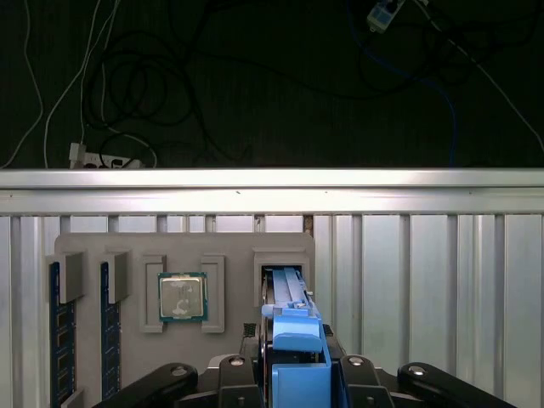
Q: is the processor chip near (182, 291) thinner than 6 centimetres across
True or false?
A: true
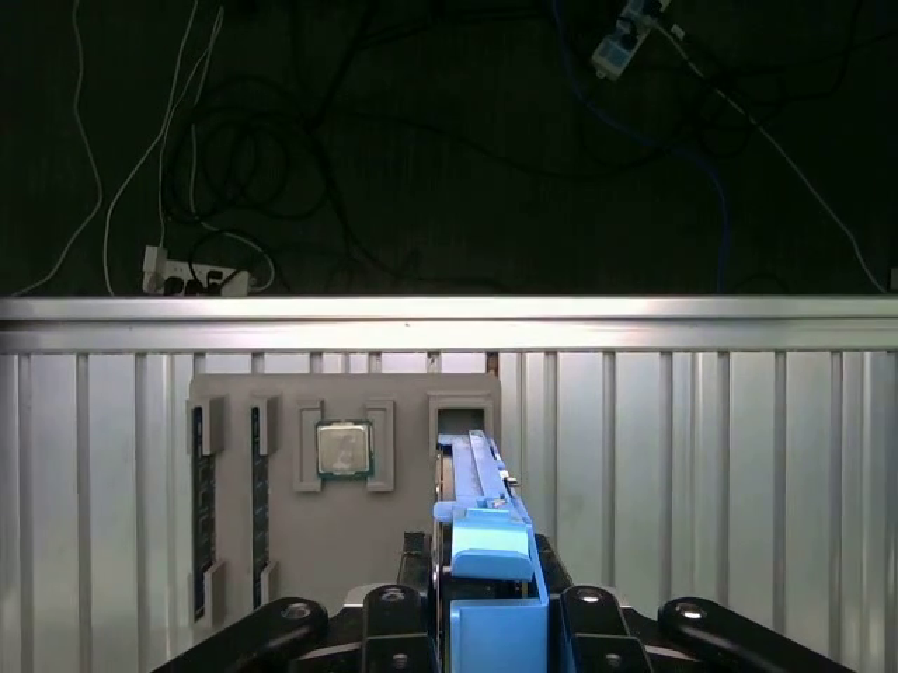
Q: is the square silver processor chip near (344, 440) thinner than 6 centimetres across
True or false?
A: true
